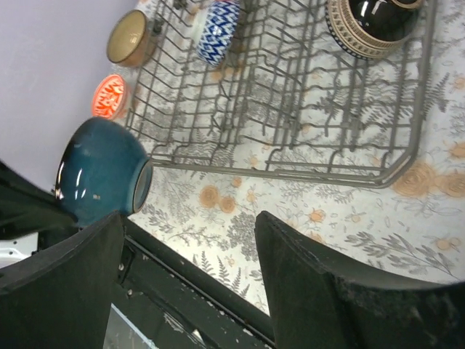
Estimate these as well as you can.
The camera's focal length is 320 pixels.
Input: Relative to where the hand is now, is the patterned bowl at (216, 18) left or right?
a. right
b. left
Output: a
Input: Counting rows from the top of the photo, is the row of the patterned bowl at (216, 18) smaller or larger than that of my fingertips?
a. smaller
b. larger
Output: a
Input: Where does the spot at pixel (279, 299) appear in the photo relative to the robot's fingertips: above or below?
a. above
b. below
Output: b
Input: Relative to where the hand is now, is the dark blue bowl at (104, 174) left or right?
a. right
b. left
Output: b
